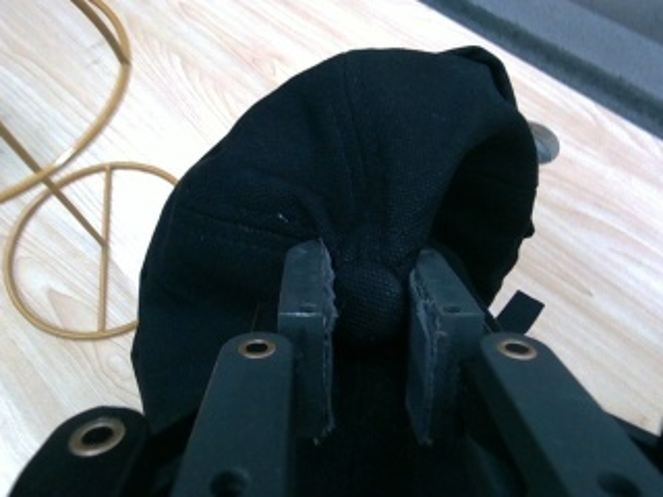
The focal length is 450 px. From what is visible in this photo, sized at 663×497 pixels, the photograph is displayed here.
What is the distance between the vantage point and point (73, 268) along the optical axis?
13.93 inches

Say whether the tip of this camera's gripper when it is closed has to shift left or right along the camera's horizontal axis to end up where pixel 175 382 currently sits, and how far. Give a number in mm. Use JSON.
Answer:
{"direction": "left", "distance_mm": 51}

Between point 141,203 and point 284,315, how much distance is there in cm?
34.4

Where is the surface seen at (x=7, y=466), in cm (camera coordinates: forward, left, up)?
(29.3, 21.7, -14.6)

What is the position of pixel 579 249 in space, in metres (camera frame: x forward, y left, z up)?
(0.370, -0.202, -0.001)

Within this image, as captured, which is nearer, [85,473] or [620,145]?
[85,473]

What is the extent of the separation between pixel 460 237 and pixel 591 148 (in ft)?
1.04

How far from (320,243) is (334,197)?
0.01 metres

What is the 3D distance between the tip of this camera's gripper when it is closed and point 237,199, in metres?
0.04

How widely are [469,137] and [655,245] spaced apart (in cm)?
34.8

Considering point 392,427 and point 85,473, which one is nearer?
point 85,473

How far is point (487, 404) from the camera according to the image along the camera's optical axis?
65mm

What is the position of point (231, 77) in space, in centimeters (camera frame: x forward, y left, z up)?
(44.6, 10.0, 17.1)

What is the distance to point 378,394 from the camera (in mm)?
99

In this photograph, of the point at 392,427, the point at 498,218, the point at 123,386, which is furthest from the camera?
the point at 123,386

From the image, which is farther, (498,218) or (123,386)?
(123,386)

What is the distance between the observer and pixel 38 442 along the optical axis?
11.82 inches

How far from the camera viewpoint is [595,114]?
0.43m

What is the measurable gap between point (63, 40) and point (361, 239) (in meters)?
0.51

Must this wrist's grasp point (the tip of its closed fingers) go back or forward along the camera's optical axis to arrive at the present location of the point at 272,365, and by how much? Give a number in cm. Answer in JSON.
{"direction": "back", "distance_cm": 4.5}

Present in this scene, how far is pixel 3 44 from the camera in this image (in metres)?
0.46

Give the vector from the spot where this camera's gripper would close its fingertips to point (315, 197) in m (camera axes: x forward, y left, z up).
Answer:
(0.001, 0.010, 0.019)

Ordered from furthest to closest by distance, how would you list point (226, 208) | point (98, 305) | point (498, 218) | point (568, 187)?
1. point (568, 187)
2. point (98, 305)
3. point (498, 218)
4. point (226, 208)

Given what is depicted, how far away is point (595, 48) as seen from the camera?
1346mm

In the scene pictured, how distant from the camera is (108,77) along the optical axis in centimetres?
44.1

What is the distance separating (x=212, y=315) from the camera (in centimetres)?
12.8

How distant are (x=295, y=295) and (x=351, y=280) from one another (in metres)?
0.02
